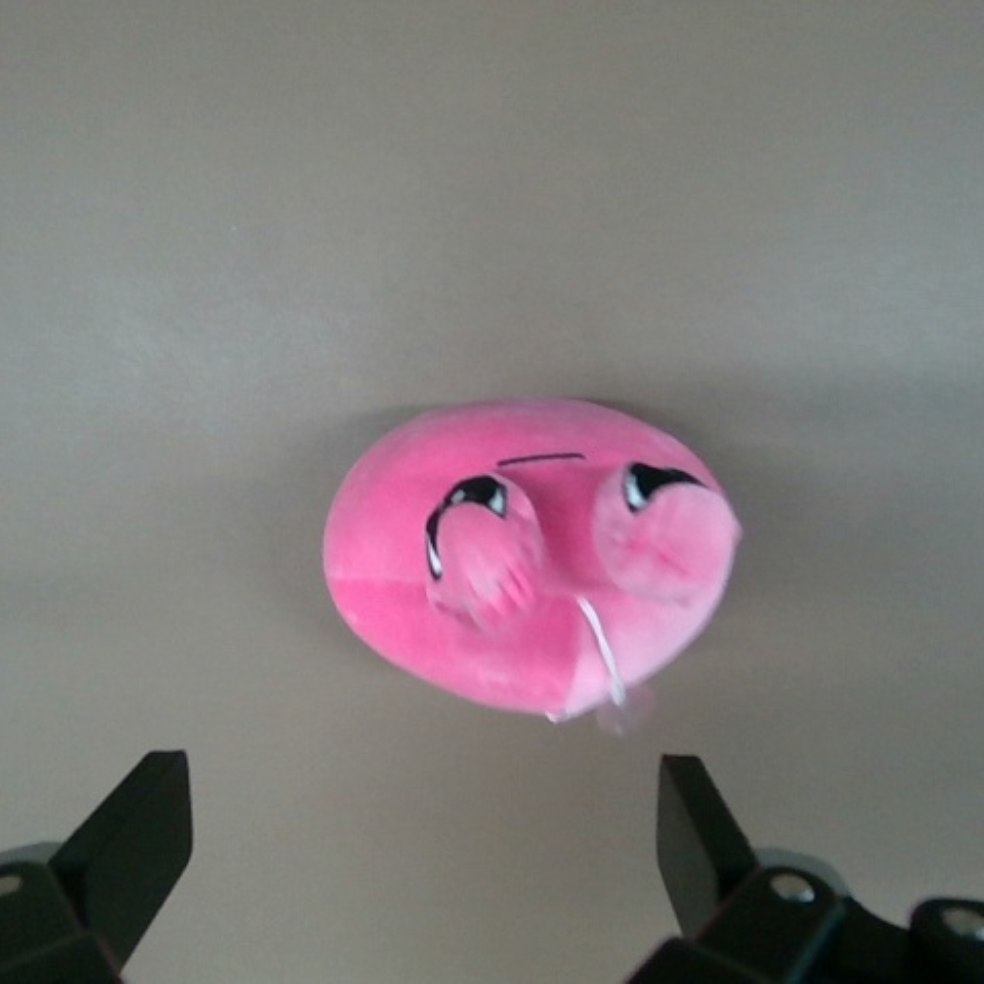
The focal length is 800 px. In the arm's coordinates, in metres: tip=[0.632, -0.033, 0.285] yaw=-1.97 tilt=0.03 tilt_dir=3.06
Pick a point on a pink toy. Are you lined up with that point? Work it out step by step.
Pink toy: pixel (529, 552)
Where the gripper would land: (444, 607)
Gap right in the image ~ 0.031 m
Gap up in the image ~ 0.032 m
Image right, in the arm's axes = (cos(yaw), sin(yaw)) = (cos(-1.97), sin(-1.97)) = (-0.389, -0.921)
Image up, in the arm's axes = (-sin(yaw), cos(yaw)) = (0.921, -0.389)
Move = gap right * image right + gap up * image up = 0.031 * (-0.389, -0.921) + 0.032 * (0.921, -0.389) = (0.017, -0.041) m
New position = tip + move = (0.632, -0.033) + (0.017, -0.041) = (0.649, -0.074) m
Distance to move = sqrt(0.017**2 + (-0.041)**2) = 0.044 m
Lined up (within 0.02 m)? 0.044 >= 0.02, so no
